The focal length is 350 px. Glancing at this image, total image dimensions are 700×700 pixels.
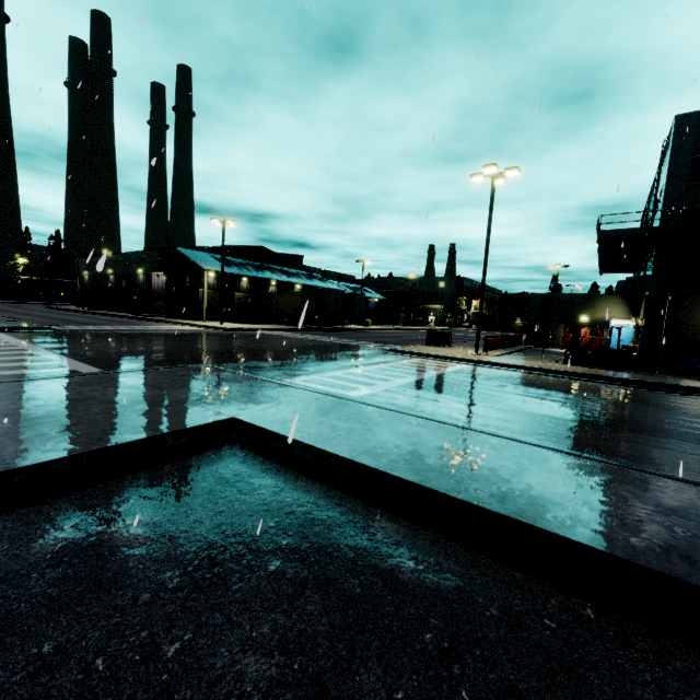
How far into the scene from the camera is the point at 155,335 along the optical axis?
22.2 meters

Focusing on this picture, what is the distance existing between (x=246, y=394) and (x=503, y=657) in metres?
6.34

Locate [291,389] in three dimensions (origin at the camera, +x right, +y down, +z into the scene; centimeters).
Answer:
(-141, 96, 843)

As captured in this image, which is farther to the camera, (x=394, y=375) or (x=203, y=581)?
(x=394, y=375)

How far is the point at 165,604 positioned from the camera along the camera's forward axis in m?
2.79

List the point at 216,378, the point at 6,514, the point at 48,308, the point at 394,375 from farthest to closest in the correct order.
the point at 48,308, the point at 394,375, the point at 216,378, the point at 6,514

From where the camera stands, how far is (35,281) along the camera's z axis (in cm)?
7531

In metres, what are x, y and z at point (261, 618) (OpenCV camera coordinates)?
(-0.68, 2.08, 2.71)

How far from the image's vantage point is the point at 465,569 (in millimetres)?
3396

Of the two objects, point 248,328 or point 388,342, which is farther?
point 248,328

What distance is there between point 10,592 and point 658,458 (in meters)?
8.81

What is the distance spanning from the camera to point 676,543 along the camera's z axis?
10.7ft

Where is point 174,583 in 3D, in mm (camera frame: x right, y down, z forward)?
(-1504, 2000, 2998)

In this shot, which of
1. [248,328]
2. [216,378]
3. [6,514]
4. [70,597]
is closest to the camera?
[70,597]

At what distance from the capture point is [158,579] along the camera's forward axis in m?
3.04

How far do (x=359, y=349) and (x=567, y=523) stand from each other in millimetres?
18264

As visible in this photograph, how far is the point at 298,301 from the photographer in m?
39.4

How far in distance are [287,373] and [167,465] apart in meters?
6.91

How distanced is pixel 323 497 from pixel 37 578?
279cm

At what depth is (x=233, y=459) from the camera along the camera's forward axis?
18.0ft

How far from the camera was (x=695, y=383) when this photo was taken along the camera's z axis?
1415 centimetres

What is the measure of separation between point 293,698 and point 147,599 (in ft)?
4.74

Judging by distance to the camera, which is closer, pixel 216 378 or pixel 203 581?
pixel 203 581
